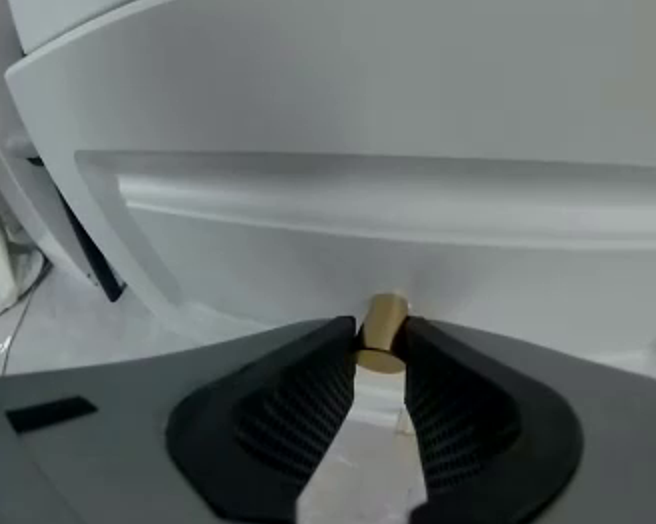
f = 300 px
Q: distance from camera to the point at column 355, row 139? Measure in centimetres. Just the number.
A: 8.2
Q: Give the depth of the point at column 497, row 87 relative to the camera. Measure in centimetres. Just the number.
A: 5.6
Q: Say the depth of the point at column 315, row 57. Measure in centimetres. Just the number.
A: 6.7
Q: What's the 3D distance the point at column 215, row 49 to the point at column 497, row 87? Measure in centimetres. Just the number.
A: 8.3
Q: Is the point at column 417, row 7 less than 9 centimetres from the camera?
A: Yes.
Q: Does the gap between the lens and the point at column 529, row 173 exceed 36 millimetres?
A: Yes.
